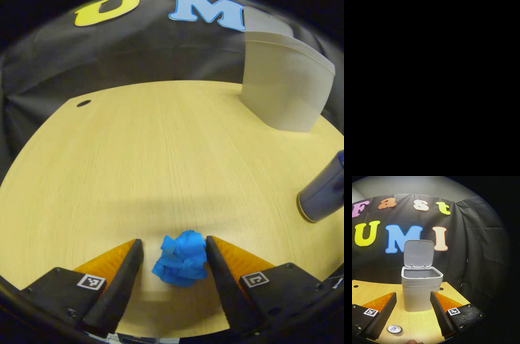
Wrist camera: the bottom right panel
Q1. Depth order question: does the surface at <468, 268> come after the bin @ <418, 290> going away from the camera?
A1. Yes.

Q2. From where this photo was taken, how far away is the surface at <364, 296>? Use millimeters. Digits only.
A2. 290

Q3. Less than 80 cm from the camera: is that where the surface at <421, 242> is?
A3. Yes.

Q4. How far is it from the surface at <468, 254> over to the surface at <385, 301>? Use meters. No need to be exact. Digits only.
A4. 0.94

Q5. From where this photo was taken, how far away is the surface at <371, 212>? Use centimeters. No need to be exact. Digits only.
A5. 39

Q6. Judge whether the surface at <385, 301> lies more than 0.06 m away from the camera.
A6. Yes.

